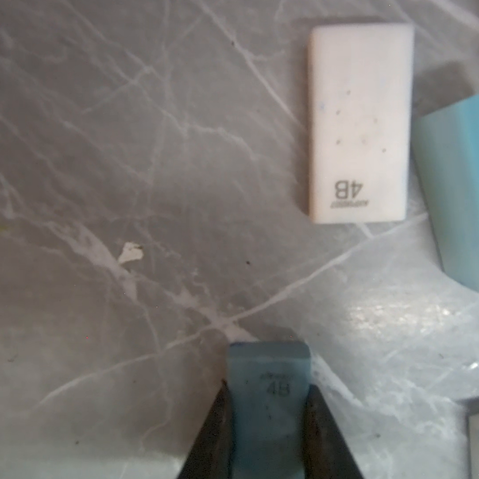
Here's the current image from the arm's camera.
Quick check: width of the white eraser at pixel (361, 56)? Roughly 2.4 centimeters.
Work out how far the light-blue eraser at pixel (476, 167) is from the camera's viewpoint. Roughly 7.0 centimeters.
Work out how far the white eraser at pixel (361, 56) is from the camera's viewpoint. Roughly 7.0 centimeters.
